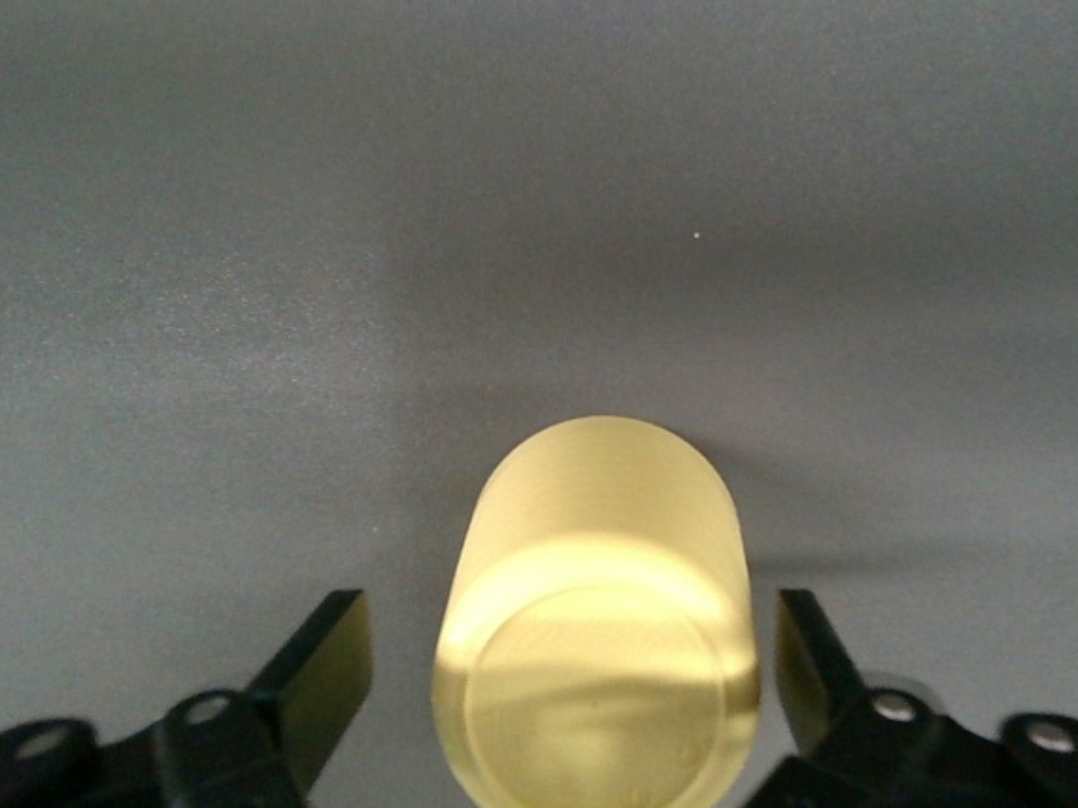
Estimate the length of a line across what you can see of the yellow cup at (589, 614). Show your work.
True size ≈ 5.4 cm
Edge pixels: (446, 614), (750, 614)
Apparent size = 750 - 446 = 304 px
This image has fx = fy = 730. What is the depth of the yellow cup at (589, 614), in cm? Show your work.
Distance = focal length × true size / apparent size = 730 × 5.4 / 304 = 13.0 cm
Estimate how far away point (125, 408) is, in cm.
20.4
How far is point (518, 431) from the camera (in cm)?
20.4
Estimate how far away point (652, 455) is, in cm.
17.1
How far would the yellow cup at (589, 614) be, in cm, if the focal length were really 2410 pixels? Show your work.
Distance = focal length × true size / apparent size = 2410 × 5.4 / 304 = 42.8 cm
